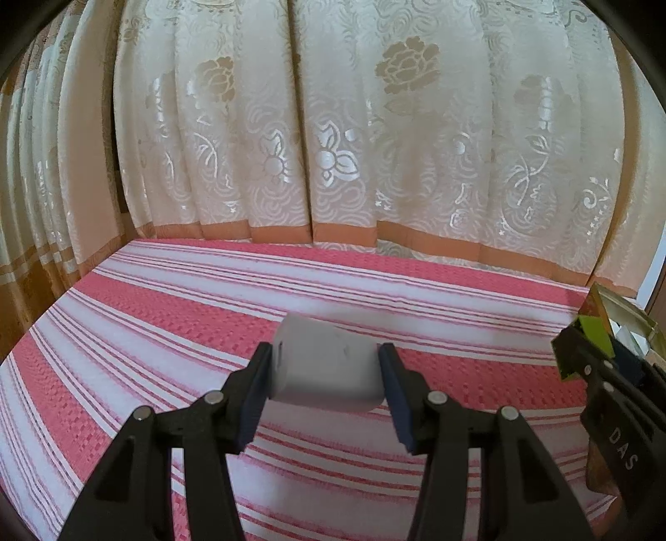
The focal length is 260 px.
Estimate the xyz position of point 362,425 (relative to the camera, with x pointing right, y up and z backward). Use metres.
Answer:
(0.025, -0.093, -0.150)

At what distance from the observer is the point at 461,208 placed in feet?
0.94

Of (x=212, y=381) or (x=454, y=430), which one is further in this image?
(x=212, y=381)

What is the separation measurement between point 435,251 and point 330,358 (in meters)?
0.29

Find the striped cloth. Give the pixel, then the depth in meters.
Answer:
[167, 316], 0.235 meters

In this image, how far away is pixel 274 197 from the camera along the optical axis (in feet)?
1.07

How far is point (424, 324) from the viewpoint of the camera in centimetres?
23.2

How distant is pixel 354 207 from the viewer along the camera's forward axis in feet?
1.02

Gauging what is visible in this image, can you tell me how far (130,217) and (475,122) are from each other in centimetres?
61.7

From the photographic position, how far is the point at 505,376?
171 mm

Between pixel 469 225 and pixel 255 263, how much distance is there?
292mm

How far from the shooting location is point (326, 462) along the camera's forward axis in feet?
0.42

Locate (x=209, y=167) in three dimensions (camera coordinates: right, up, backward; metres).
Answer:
(-0.172, 0.173, -0.321)

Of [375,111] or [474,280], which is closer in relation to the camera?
[375,111]

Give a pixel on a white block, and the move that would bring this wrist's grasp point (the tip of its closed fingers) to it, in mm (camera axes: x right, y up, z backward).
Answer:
(327,366), offset (1, 2, 33)

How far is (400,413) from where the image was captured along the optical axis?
78mm

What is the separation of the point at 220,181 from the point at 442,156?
1.006 ft

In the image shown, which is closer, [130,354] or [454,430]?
[454,430]

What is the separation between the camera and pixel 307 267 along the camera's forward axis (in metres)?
0.32
